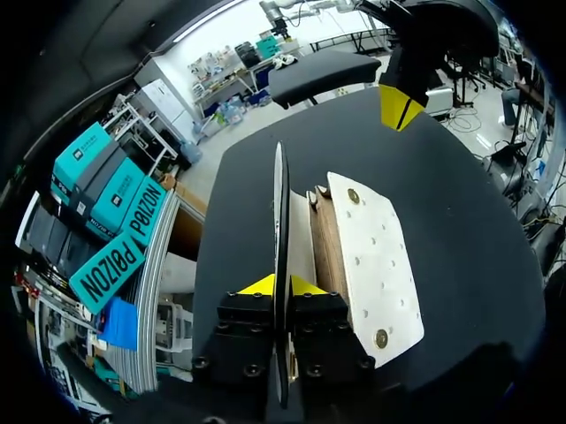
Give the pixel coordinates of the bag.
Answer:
[371,256]

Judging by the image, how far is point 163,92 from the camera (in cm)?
294.8

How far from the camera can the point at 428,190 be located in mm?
258

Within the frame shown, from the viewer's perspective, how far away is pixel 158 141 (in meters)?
2.884

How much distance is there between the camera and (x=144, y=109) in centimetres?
268.1

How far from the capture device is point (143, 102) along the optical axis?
101.68 inches

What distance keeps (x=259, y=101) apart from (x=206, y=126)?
1.273 meters

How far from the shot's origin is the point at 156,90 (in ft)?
9.072

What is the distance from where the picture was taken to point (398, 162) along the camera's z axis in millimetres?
322

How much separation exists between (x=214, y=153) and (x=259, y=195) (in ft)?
9.696

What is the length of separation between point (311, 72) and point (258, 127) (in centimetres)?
192.5

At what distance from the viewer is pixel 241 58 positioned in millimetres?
3106

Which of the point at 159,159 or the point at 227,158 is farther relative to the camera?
the point at 159,159

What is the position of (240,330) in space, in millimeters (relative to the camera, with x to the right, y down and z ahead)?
(-18, 52, 68)

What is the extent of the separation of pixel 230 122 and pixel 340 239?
3.804 m

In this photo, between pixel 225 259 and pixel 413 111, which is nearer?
pixel 413 111

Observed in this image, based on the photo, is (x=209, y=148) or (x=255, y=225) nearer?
(x=255, y=225)

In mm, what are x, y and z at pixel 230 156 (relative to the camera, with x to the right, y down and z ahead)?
(-199, -205, 675)
